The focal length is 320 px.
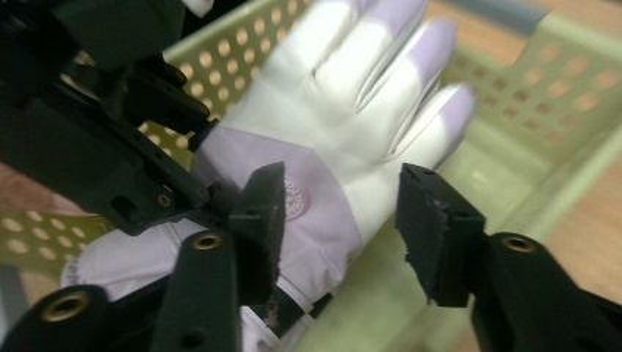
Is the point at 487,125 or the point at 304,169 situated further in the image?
the point at 487,125

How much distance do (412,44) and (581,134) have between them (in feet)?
0.413

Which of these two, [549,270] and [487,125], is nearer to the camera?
[549,270]

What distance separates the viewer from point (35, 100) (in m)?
0.092

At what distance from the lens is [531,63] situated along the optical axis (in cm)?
18.7

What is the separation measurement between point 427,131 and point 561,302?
9.4cm

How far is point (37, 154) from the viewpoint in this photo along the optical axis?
98mm

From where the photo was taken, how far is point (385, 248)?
0.200m

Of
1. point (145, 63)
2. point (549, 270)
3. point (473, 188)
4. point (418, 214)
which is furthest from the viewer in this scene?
point (473, 188)

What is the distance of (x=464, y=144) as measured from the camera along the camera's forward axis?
0.756 ft

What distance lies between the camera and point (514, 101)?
0.685ft

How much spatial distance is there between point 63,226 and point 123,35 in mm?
149

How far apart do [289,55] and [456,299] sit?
10.9cm

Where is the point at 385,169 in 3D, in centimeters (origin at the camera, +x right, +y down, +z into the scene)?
(3.4, -0.3, 14.7)

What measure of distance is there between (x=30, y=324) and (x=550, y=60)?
239 mm

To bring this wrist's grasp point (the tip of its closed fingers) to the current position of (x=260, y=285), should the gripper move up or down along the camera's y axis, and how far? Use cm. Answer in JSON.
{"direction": "down", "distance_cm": 2.0}

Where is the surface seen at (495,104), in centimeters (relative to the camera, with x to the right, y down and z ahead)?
(12.8, -4.9, 22.0)

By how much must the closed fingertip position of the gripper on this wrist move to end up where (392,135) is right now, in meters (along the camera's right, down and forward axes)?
(0.026, -0.023, 0.022)

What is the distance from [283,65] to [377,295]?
0.138 metres

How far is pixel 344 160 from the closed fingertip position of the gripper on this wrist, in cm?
3.7

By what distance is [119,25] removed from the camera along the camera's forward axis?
3.55 inches

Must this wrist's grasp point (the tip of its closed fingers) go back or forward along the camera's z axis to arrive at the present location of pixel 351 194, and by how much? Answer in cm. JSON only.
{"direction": "forward", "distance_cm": 3.9}

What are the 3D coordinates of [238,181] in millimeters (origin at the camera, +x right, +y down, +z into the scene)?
(-37, 3, 162)

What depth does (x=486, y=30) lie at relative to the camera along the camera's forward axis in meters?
0.281

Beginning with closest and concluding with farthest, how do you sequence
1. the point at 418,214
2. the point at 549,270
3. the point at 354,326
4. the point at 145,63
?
1. the point at 549,270
2. the point at 418,214
3. the point at 145,63
4. the point at 354,326

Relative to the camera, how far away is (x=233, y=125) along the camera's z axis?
16.2 cm

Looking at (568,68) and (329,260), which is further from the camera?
(568,68)
